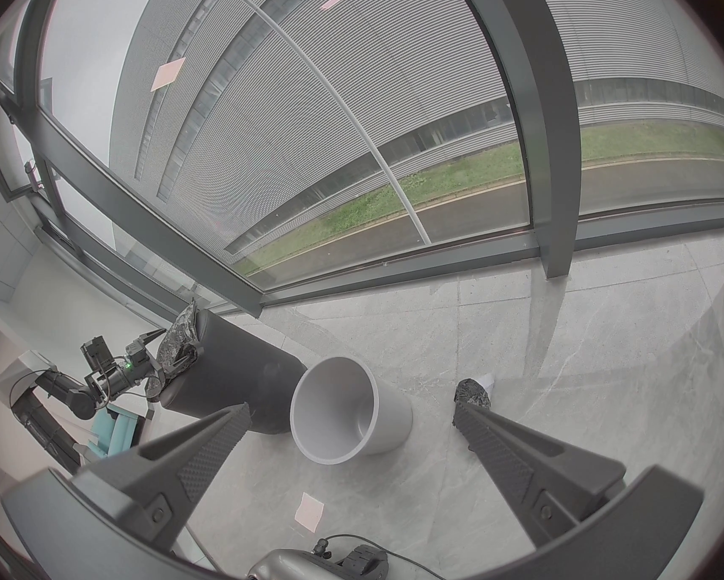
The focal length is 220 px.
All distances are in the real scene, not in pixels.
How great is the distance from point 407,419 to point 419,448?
8.7 centimetres

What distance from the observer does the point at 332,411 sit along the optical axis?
53.3 centimetres

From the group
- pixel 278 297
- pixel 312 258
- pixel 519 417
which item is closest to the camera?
pixel 519 417

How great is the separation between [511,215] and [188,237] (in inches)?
56.14

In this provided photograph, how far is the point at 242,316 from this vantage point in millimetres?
1484

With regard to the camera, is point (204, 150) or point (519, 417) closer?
point (519, 417)

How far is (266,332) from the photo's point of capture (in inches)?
45.67

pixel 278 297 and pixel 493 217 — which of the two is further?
pixel 278 297

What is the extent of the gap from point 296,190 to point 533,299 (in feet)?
2.483

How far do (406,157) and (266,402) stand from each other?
77.9 centimetres

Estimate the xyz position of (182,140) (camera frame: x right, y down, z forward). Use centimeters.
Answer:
(-58.7, -50.7, 51.1)

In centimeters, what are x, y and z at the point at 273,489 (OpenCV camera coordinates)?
(-30.8, 71.7, 58.0)

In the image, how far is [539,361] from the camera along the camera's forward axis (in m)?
0.424

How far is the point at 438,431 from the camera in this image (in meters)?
0.469

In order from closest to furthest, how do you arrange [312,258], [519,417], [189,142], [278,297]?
[519,417], [189,142], [312,258], [278,297]

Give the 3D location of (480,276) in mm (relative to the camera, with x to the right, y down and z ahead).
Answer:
(364, -42, 638)

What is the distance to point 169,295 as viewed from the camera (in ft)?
6.272

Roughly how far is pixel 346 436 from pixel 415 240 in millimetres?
640

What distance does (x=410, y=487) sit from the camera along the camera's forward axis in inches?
16.33

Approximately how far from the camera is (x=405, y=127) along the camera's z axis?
0.436 metres

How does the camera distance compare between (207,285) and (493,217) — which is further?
(207,285)

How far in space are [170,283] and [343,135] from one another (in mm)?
2336

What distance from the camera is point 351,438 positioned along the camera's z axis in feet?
1.732
